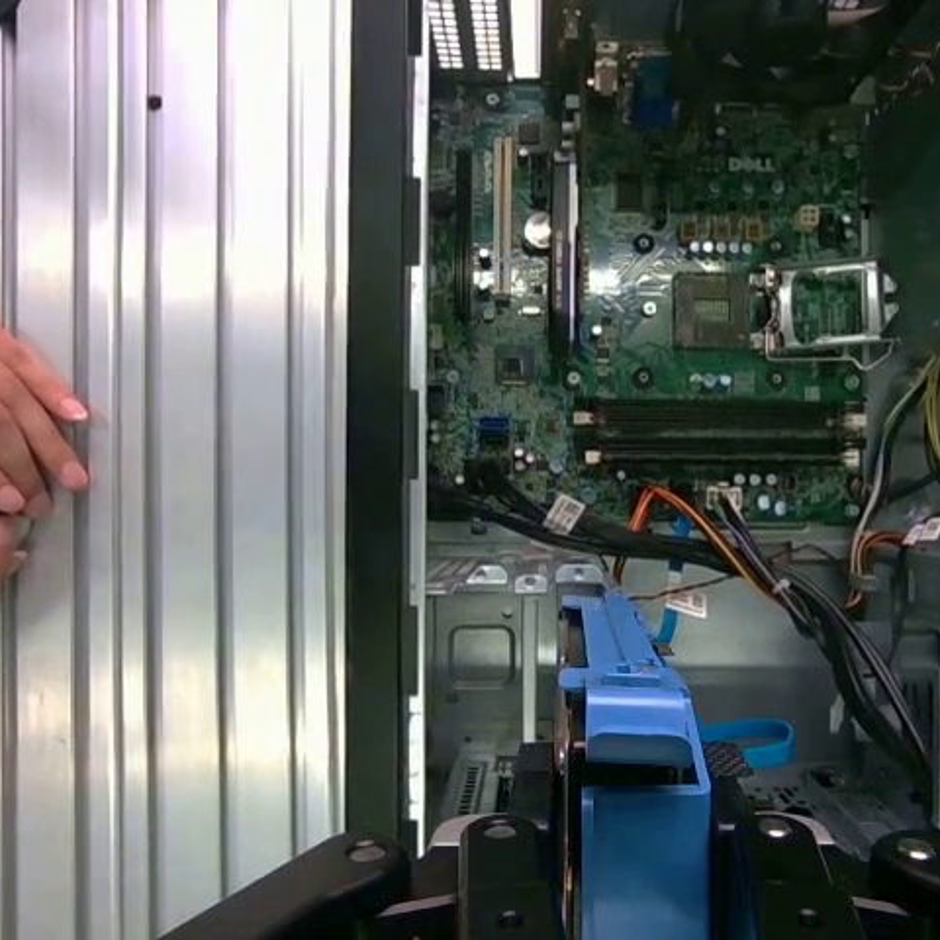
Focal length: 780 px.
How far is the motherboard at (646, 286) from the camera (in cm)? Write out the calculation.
Actual size: about 22.3 cm
Edge pixels: (644, 481), (650, 56)
Apparent size = sqrt((650 - 644)^2 + (481 - 56)^2) = 425 px
Distance from the camera = focal length * actual size / apparent size = 780 * 22.3 / 425 = 40.9 cm
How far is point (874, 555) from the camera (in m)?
0.413
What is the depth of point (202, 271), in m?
0.443
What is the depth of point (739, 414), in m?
0.430
